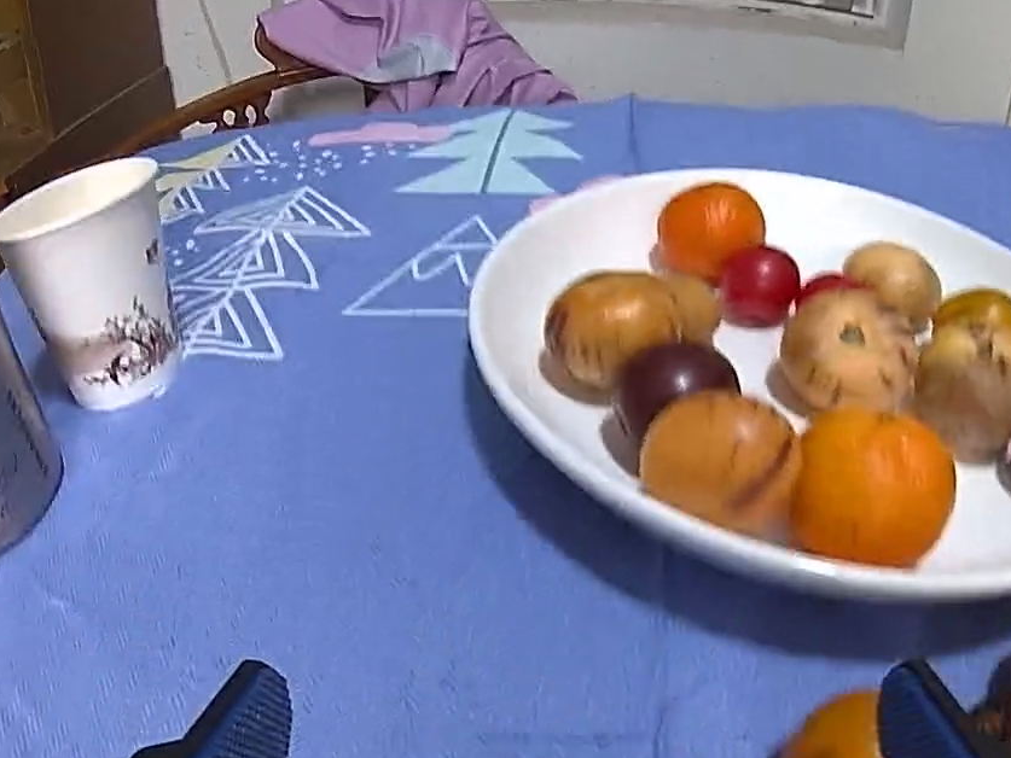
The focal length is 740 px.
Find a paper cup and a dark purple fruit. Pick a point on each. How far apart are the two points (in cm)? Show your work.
Paper cup: at (80, 245), depth ≈ 20.6 cm
Dark purple fruit: at (669, 371), depth ≈ 20.6 cm
Offset in the image plane ≈ 20.4 cm
Depth offset = 20.6 - 20.6 = 0.0 cm
Total distance = sqrt(offset in the image plane^2 + depth offset^2) = sqrt(20.4^2 + 0.0^2) = 20.4 cm
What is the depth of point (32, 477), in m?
0.205
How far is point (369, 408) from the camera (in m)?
0.256
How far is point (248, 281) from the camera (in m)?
0.322
